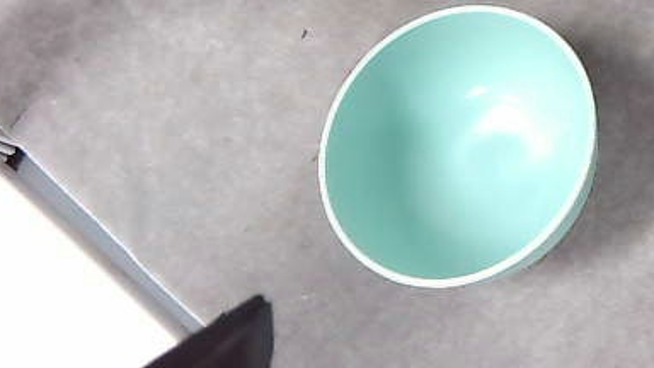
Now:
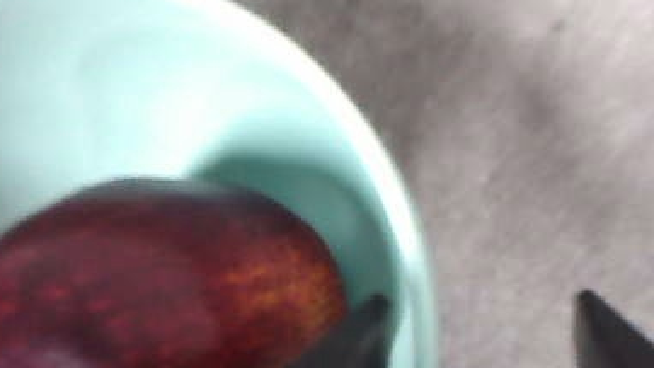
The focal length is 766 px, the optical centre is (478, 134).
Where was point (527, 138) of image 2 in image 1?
[641, 100]
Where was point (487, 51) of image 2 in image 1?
[623, 63]
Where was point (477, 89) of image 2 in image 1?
[617, 80]
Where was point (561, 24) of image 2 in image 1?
out of view
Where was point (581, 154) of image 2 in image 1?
out of view
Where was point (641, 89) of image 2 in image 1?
out of view
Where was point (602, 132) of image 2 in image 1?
out of view
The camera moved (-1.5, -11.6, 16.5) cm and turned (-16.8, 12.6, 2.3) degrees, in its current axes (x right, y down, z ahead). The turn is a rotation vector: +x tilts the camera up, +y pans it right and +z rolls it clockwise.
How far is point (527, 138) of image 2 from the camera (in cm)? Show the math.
Same point in image 1: (641, 100)
Lens distortion: small
Corrected for the turn = (641, 100) rotated by (16.8, -12.6, -2.3) degrees = (467, -136)
Shift in y = -136 - 138 = -274 px
Pixels from centre = -136 - 134 = -270 px
Depth = (focal length * move down - pixels from centre * move ahead) / shift = (766 * (-11.6) - (-270) * 16.5) / (-274) = (-8885.6 - (-4455)) / (-274) = -4430.6 / (-274) = 16.2 cm
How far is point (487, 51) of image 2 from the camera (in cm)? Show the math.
Same point in image 1: (623, 63)
Lens distortion: small
Corrected for the turn = (623, 63) rotated by (16.8, -12.6, -2.3) degrees = (448, -177)
Shift in y = -177 - 51 = -228 px
Pixels from centre = -177 - 134 = -311 px
Depth = (focal length * move down - pixels from centre * move ahead) / shift = (766 * (-11.6) - (-311) * 16.5) / (-228) = (-8885.6 - (-5131.5)) / (-228) = -3754.1 / (-228) = 16.5 cm
